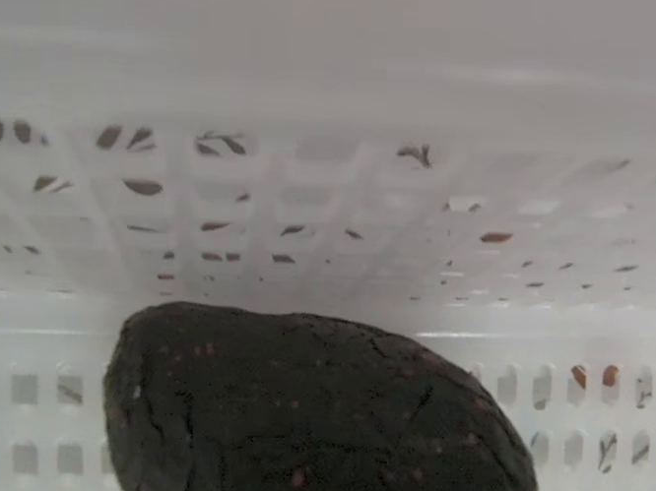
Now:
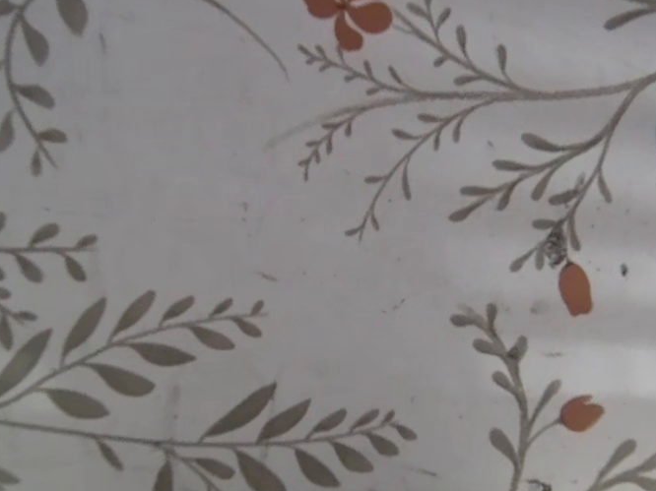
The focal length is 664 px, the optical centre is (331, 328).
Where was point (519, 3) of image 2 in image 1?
out of view
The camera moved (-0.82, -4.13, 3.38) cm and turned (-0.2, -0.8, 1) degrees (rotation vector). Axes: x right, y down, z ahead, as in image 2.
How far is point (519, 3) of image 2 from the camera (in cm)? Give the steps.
In image 1: out of view, so can't triangulate
Estimated depth ≈ 12.5 cm
